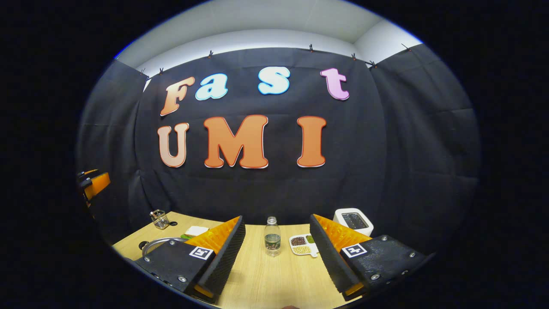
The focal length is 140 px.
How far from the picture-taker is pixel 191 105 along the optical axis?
2.103ft

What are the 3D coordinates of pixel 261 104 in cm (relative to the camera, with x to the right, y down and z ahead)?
(-6.9, -32.0, 67.4)

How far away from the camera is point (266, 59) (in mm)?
664

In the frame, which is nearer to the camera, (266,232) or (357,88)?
(266,232)

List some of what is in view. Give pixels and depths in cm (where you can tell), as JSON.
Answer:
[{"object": "water bottle", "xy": [272, 237]}, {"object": "white toaster", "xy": [354, 219], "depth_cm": 40.9}, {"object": "wooden table", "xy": [266, 279]}, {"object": "wire holder", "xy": [159, 219]}]

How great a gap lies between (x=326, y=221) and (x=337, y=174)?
0.70 m

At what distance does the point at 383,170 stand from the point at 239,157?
0.96 meters

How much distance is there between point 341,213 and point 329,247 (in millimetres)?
507

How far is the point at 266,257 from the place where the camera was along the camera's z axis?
1.311 feet

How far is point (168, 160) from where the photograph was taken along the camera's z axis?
25.89 inches

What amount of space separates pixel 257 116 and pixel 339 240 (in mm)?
680

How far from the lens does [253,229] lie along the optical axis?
618 millimetres

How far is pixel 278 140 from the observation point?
27.18 inches

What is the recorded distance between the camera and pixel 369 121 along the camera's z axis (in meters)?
0.74

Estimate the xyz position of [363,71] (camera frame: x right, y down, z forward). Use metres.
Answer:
(0.733, -0.813, 0.721)

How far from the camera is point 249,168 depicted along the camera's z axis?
0.69 m

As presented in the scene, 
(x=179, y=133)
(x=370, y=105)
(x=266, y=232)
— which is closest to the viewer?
(x=266, y=232)

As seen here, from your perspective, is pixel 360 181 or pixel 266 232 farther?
pixel 360 181
